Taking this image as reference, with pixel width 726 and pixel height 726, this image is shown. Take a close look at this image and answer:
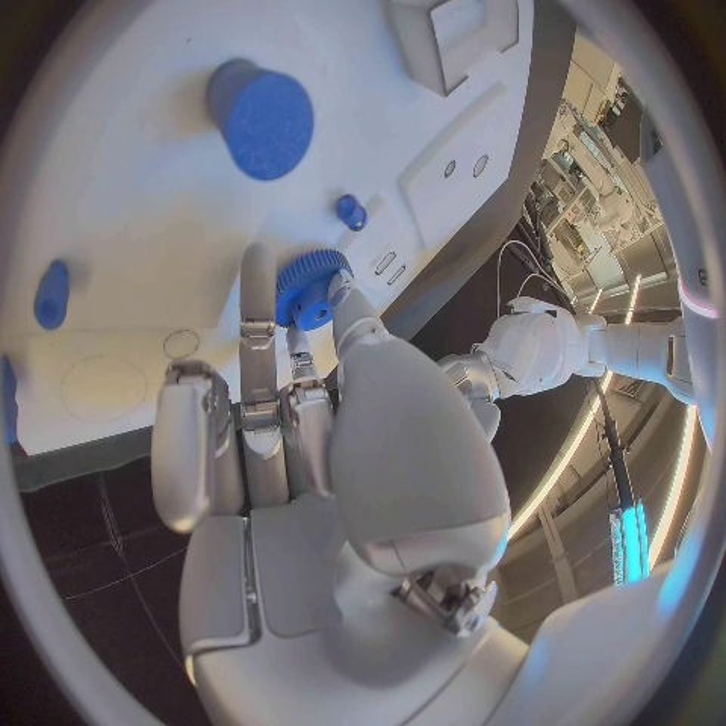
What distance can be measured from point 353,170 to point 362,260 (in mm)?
67

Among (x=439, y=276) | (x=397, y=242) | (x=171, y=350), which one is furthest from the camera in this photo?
(x=439, y=276)

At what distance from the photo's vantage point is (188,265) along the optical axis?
73mm

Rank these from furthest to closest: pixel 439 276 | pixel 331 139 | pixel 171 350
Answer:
pixel 439 276
pixel 171 350
pixel 331 139

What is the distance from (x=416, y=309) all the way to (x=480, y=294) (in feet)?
1.339

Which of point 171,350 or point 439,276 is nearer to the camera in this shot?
point 171,350

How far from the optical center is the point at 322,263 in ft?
0.399

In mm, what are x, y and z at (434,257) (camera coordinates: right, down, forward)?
(111, -119, 263)

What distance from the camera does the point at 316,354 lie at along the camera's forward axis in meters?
0.256

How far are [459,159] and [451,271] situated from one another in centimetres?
27.5

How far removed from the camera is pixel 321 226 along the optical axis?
114 mm

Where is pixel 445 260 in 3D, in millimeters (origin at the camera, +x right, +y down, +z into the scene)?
(147, -134, 302)

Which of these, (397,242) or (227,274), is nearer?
(227,274)

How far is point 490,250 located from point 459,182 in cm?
44.7

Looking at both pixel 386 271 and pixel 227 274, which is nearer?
pixel 227 274

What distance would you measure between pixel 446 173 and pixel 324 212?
106mm

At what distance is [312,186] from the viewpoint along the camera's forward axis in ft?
0.296

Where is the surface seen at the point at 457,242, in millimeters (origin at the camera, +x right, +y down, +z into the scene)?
(156, -148, 273)

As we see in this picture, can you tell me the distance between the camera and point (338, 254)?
12.9 cm

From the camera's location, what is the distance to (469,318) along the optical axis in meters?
0.683

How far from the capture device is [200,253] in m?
0.074

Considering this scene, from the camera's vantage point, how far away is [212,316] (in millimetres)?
107

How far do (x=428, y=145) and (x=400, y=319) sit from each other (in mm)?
293
